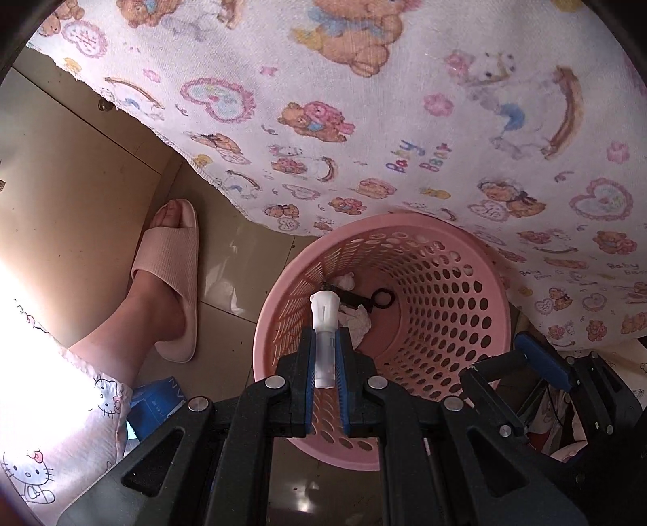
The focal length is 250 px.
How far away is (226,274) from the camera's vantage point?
38.7 centimetres

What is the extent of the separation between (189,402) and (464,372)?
14.3cm

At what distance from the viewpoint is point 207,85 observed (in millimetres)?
70

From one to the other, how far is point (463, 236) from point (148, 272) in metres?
0.39

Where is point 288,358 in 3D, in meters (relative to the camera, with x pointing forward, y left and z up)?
(0.096, 0.014, -0.036)

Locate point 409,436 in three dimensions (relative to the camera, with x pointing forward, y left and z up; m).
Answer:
(0.055, -0.024, -0.046)

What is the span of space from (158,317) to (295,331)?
0.654ft

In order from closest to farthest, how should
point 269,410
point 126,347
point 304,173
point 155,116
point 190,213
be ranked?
point 269,410 → point 155,116 → point 304,173 → point 126,347 → point 190,213

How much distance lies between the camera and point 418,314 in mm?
358

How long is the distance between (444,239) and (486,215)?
2.97 inches

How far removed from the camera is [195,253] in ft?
1.18

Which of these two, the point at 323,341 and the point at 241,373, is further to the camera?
the point at 241,373

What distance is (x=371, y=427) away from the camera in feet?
0.22

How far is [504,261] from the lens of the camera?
205 mm

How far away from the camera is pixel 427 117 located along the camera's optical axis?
66 mm

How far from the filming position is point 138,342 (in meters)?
0.25

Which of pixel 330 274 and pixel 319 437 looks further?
pixel 330 274

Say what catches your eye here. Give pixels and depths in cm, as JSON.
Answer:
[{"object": "round pink perforated plastic basket", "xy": [481, 316], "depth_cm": 22.6}, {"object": "small white plastic tube", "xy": [324, 324], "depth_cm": 12.4}, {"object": "pink ribbed slipper", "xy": [170, 279], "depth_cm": 31.4}]
